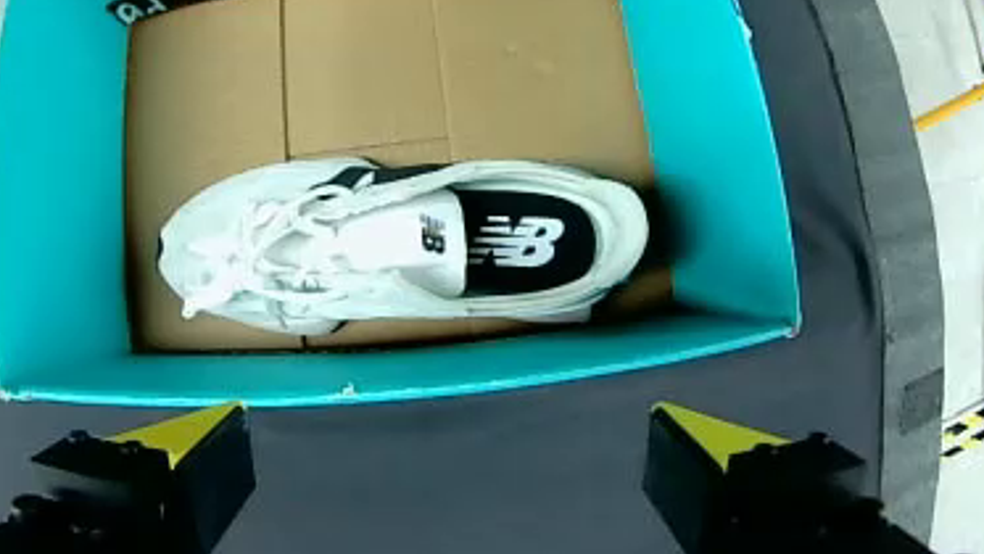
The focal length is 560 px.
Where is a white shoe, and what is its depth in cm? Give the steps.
Pixel: (302, 246)
Edges: (403, 170), (403, 317)
Size in the image = 317 - 170 = 147 px
Actual size ~ 7.7 cm
Distance from the camera = focal length * actual size / size in the image = 560 * 7.7 / 147 = 29.3 cm
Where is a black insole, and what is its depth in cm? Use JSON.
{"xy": [531, 241], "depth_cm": 31.8}
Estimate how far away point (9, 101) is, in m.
0.244
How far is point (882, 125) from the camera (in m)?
0.381
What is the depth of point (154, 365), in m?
0.304
